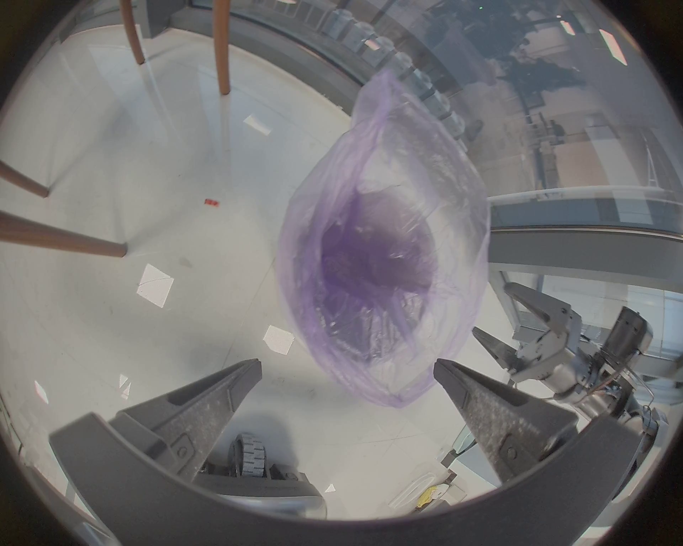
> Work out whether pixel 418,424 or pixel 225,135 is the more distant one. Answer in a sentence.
That's pixel 418,424.
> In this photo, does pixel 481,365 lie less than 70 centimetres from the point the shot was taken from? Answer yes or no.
No.
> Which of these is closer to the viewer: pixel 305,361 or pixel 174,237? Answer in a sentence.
That's pixel 174,237.
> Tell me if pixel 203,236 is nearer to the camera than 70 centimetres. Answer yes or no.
Yes.
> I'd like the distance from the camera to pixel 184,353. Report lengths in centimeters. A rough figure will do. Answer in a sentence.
The depth is 31 centimetres.
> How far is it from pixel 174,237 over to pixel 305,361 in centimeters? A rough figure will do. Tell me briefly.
Roughly 41 centimetres in a straight line.
